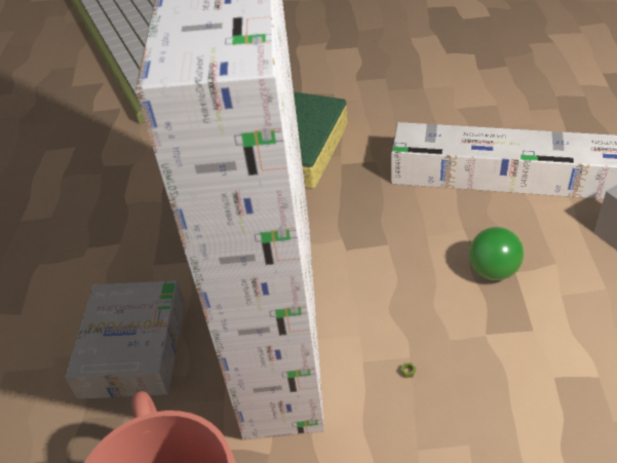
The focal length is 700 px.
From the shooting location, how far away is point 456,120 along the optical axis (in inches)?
27.96

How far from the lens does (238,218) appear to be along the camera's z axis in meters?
0.333

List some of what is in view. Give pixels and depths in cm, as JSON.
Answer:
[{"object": "box", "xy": [513, 159], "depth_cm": 60.2}]

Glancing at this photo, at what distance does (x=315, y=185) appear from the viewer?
65.2 cm

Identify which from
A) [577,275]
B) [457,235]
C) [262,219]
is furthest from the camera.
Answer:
[457,235]

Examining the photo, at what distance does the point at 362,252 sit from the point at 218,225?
27.2 cm

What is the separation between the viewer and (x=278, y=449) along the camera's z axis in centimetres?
47.3

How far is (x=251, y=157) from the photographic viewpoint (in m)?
0.308

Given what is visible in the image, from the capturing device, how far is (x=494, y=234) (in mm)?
536

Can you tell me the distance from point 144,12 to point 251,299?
621 mm

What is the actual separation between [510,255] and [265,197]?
271 millimetres

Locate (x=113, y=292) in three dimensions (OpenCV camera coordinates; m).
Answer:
(-0.149, 0.046, 0.547)

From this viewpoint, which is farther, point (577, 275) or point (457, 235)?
point (457, 235)

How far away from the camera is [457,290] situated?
55.5 cm

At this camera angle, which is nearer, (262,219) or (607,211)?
(262,219)

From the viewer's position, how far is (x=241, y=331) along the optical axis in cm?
39.5

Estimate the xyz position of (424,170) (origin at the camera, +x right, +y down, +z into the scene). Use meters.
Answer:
(0.105, -0.055, 0.631)

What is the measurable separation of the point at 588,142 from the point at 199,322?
0.370 metres
